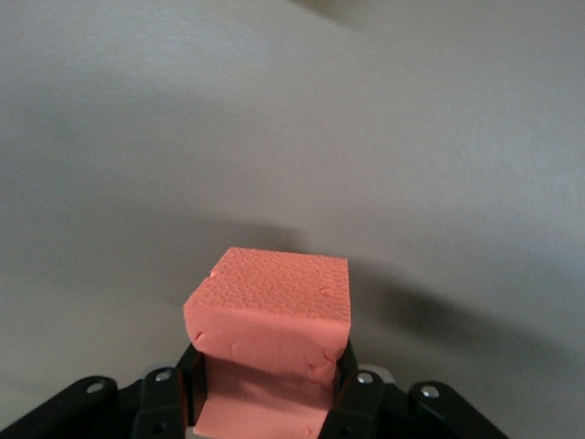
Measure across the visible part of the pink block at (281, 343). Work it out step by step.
Real span ≈ 5.8 cm
Edge pixels: (193, 343), (346, 343)
Apparent span = 346 - 193 = 153 px
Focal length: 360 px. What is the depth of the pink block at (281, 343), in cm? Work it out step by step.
Depth = focal length * real span / apparent span = 360 * 5.8 / 153 = 13.6 cm
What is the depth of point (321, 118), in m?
0.213
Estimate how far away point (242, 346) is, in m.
0.131
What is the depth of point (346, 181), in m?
0.220
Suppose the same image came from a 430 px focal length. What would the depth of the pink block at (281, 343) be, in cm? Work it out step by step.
Depth = focal length * real span / apparent span = 430 * 5.8 / 153 = 16.3 cm
